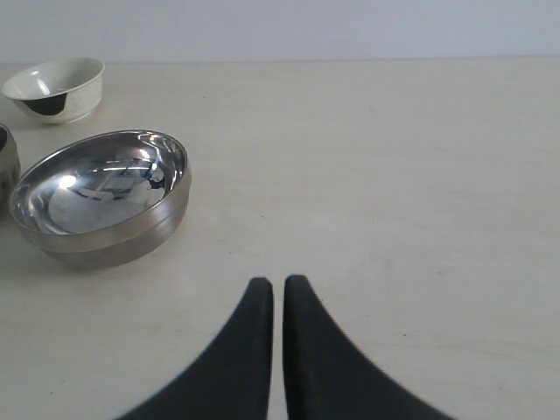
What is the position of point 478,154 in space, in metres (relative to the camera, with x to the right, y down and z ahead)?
(0.201, -0.038, 0.437)

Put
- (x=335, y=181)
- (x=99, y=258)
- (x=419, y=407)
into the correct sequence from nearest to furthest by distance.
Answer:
(x=419, y=407) → (x=99, y=258) → (x=335, y=181)

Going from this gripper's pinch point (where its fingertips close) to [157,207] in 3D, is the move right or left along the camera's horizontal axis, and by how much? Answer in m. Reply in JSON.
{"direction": "left", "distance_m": 0.087}

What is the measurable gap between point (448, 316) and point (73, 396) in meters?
0.250

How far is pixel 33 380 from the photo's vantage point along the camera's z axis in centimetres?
28.6

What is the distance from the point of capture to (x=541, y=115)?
1.583 feet

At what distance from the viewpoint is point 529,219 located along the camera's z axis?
36.1cm

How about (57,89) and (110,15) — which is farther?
(110,15)

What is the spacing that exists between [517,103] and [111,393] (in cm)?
50.4

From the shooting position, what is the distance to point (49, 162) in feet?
1.205

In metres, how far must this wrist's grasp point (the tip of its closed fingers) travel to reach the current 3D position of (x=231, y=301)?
0.210

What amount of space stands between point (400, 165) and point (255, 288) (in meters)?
0.357

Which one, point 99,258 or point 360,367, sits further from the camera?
point 99,258

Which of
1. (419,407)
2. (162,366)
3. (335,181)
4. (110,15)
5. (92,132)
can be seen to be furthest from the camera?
(110,15)

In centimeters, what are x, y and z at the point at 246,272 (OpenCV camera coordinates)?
(-2.6, 6.3, 34.2)

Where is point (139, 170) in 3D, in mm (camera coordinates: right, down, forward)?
(-124, -20, 385)

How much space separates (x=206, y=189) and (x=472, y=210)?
0.810ft

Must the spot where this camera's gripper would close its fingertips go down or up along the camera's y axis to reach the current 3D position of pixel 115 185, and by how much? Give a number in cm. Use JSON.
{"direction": "up", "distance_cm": 3.8}

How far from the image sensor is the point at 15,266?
0.370m

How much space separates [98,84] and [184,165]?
27.6cm

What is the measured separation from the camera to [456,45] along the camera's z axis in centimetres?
60.7

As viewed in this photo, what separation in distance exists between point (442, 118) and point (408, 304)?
0.270 metres

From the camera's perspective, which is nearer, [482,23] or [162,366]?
[162,366]

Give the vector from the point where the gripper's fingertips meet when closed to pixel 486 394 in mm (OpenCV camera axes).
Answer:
(121, 86, 134)

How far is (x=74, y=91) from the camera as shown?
0.524m

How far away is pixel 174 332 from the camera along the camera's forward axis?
0.305 meters

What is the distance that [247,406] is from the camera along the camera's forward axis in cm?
6.2
